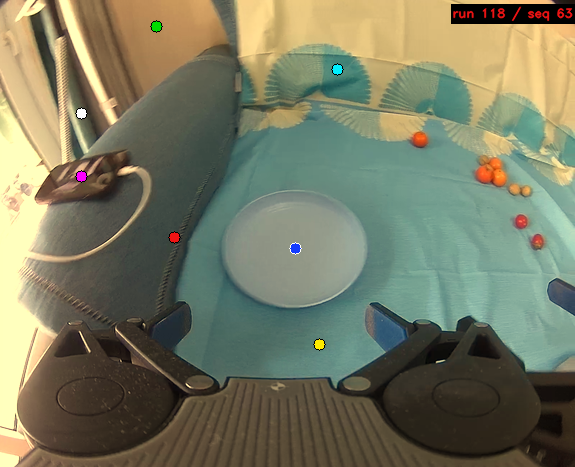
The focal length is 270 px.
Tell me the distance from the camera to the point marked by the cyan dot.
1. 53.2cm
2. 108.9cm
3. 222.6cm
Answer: 1. 53.2cm
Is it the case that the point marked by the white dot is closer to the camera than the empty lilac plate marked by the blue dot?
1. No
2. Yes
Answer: 1. No
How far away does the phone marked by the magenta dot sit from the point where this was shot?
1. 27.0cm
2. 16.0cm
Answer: 1. 27.0cm
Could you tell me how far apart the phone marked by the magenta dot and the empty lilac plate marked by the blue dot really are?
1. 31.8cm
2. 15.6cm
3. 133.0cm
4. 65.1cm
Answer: 1. 31.8cm
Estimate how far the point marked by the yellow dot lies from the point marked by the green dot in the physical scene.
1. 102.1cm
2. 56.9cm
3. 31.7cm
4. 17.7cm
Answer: 1. 102.1cm
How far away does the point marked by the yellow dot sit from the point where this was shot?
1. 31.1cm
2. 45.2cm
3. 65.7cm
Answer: 1. 31.1cm
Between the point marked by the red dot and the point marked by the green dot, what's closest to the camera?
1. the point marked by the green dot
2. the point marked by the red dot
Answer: 2. the point marked by the red dot
